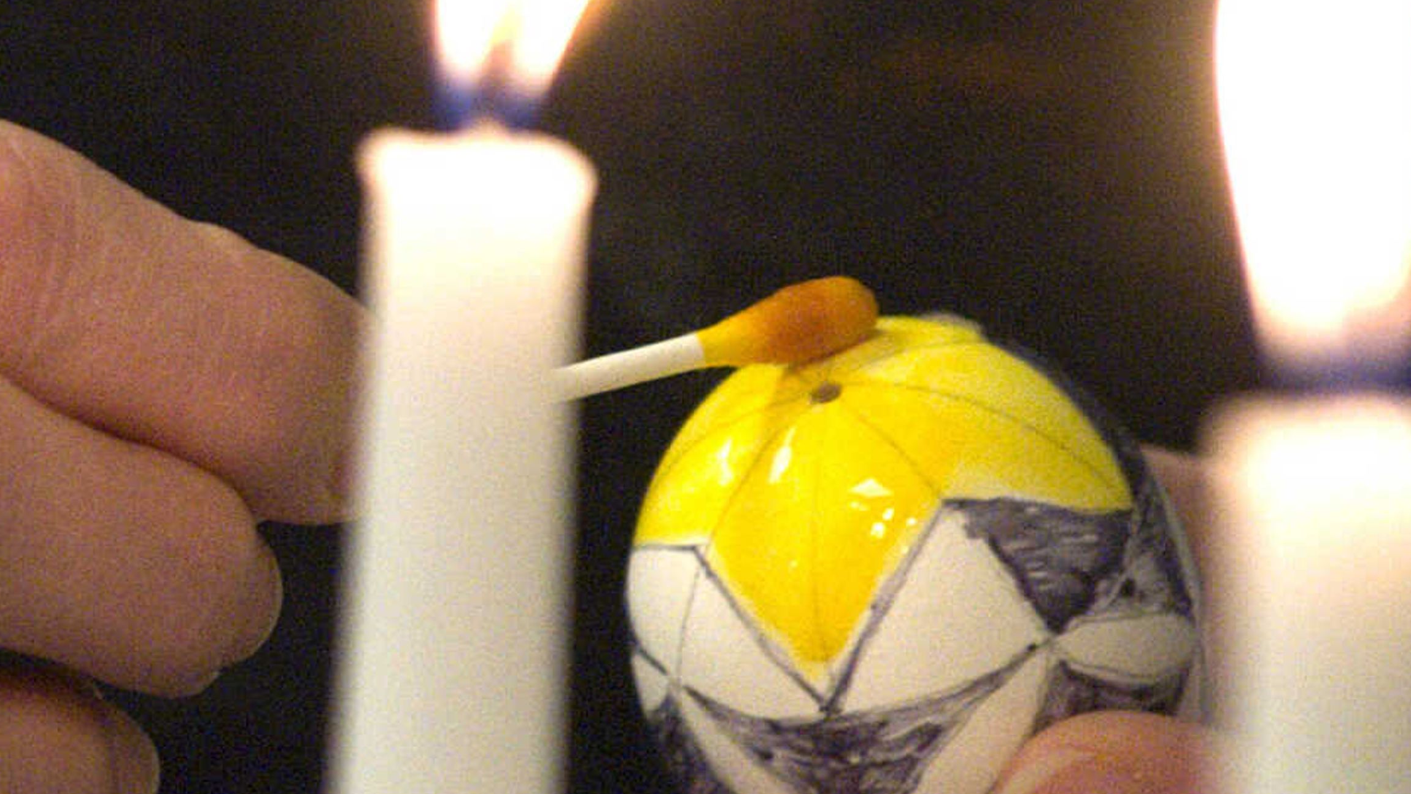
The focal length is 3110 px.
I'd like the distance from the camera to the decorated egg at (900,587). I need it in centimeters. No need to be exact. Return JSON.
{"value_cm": 24}
